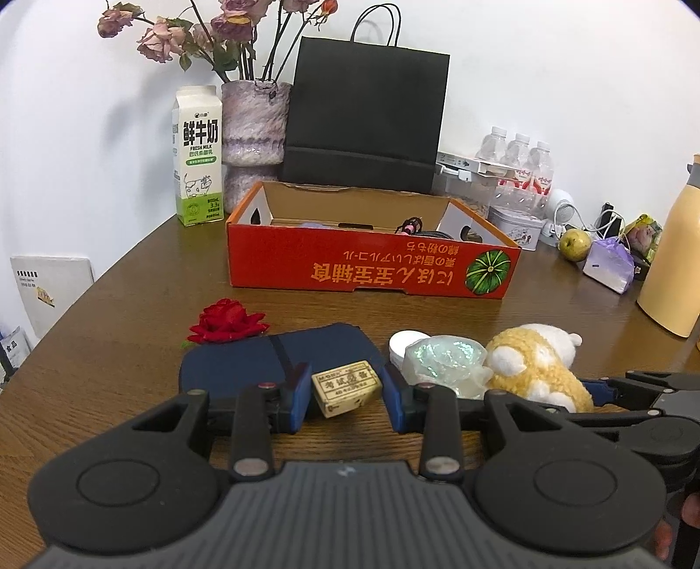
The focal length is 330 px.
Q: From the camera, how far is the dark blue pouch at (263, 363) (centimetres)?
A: About 20.1 centimetres
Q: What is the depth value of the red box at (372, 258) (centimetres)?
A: About 32.9 centimetres
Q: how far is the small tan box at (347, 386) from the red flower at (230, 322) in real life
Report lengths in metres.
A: About 0.119 metres
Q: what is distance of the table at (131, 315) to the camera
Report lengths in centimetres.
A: About 26.8 centimetres
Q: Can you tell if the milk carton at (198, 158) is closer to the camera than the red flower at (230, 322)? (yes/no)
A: No
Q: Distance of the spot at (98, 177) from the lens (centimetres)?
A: About 57.4 centimetres
